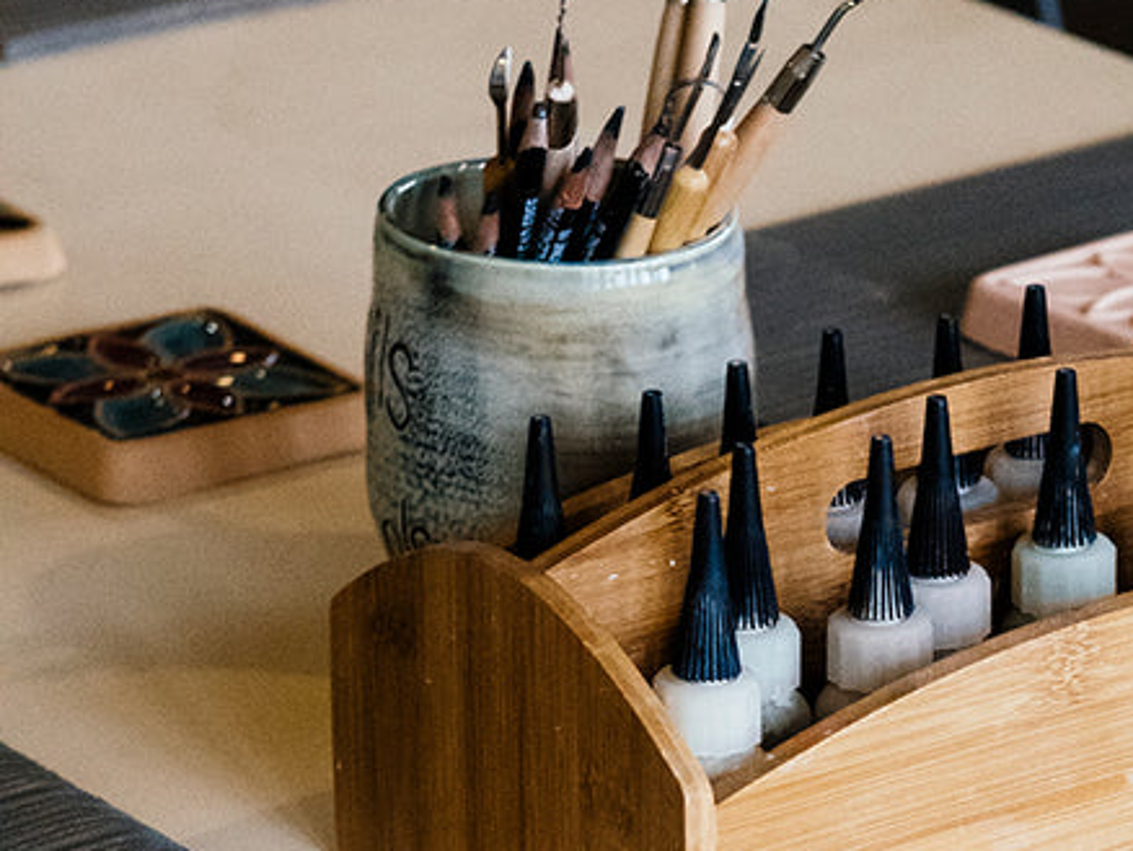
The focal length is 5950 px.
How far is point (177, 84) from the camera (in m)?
1.820
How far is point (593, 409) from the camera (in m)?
1.344
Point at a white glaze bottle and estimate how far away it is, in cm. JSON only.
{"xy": [759, 603], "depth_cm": 127.8}
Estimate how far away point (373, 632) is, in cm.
130.3
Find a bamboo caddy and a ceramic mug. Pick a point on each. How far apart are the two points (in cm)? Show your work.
Bamboo caddy: at (963, 741), depth: about 126.4 cm
Ceramic mug: at (526, 366), depth: about 133.7 cm
Gap in the image plane: about 13.3 cm
Depth gap = 133.7 - 126.4 = 7.3 cm
Distance = sqrt(gap in the image plane^2 + depth gap^2) = sqrt(13.3^2 + 7.3^2) = 15.2 cm
